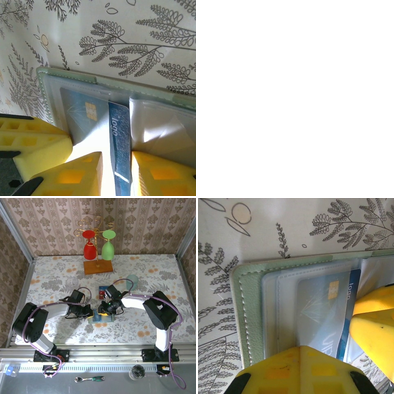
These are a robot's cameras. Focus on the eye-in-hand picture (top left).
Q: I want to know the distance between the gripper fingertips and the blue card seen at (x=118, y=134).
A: roughly 1.5 cm
